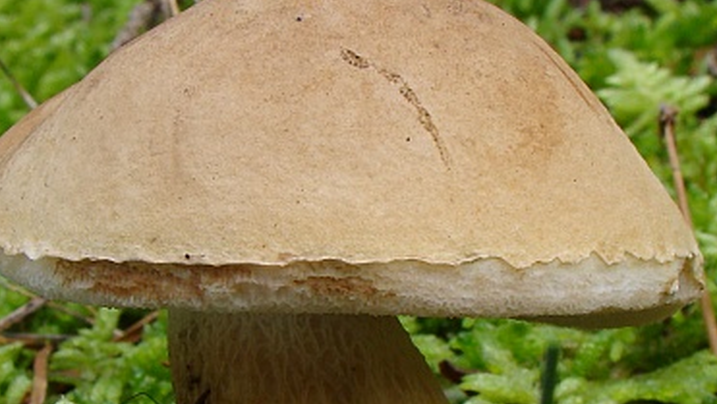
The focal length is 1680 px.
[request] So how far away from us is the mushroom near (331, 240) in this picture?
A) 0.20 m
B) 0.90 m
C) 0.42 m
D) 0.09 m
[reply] A) 0.20 m
